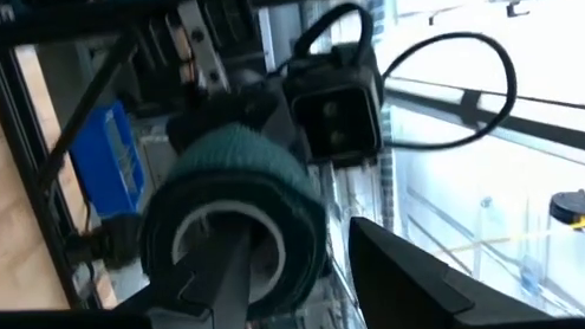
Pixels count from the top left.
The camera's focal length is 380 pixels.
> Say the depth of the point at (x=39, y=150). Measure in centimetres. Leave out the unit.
59.9
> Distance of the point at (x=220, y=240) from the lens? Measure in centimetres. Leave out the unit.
8.3
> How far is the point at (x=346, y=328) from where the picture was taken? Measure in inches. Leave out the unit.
182.3
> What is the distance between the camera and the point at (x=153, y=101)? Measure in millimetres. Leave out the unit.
3181
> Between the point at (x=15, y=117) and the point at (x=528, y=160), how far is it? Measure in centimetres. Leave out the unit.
305.8
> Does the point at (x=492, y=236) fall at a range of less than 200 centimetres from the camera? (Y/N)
N
